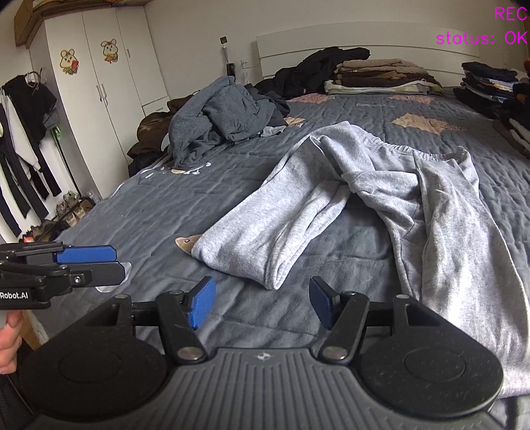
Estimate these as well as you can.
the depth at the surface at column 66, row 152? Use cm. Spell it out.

one hundred fifty-seven centimetres

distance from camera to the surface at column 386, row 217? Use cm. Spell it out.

thirty-one centimetres

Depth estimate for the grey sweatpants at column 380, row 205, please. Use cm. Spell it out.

thirty-one centimetres

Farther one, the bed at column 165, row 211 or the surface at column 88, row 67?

the surface at column 88, row 67

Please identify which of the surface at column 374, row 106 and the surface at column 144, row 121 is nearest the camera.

the surface at column 374, row 106

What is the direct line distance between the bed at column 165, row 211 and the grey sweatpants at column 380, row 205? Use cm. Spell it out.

forty centimetres

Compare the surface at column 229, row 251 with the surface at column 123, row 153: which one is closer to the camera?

the surface at column 229, row 251

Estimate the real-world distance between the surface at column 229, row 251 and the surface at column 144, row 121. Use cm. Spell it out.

one hundred forty-two centimetres

